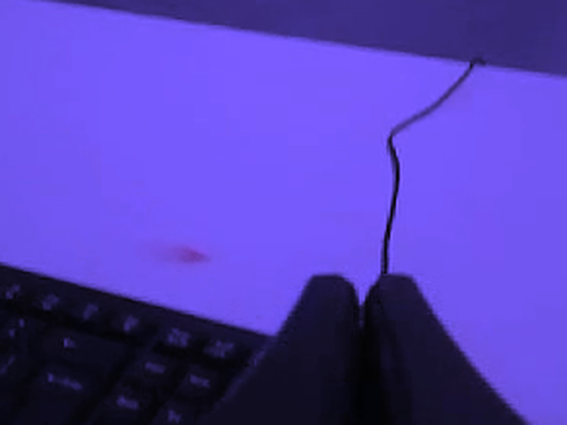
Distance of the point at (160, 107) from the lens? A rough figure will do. About 64 centimetres.
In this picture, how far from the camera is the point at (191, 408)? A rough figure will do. About 37 centimetres.
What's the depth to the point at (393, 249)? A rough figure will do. About 50 centimetres.
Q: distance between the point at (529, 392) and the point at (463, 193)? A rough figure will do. About 16 centimetres.
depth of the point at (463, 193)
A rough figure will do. About 55 centimetres.
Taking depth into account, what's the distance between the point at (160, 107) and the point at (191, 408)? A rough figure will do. About 31 centimetres.
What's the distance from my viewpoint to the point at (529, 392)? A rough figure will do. About 41 centimetres.
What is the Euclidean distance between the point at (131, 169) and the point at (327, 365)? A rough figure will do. About 49 centimetres.
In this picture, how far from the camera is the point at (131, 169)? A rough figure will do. About 57 centimetres.
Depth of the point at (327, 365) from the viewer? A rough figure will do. About 9 centimetres.
